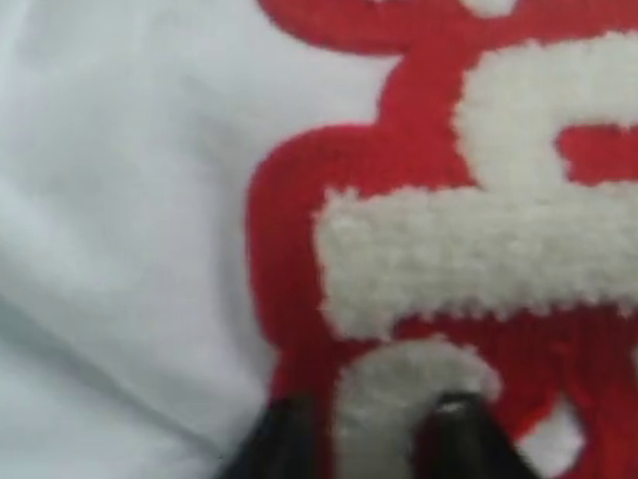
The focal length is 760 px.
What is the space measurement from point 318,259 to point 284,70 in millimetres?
28

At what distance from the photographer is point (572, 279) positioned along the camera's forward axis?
0.105m

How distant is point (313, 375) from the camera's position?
4.24 inches

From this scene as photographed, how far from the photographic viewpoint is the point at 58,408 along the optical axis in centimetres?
11.3

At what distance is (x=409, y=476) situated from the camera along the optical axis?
0.107 meters

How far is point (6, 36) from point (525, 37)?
74mm

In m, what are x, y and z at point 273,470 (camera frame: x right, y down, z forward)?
(-0.006, 0.029, 0.095)

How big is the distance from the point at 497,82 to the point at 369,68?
1.8cm

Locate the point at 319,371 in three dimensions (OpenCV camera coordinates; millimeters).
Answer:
(0, 19, 108)

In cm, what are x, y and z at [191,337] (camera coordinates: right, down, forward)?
(-1.8, 1.4, 10.9)

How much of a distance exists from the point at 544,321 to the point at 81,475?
70mm

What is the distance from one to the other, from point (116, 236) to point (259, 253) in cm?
2.0

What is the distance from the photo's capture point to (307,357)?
0.108m

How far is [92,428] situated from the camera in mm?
113

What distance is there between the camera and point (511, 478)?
3.55 inches

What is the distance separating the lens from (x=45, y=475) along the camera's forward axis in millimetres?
113

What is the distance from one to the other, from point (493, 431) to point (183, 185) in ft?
0.181

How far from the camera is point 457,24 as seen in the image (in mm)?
110
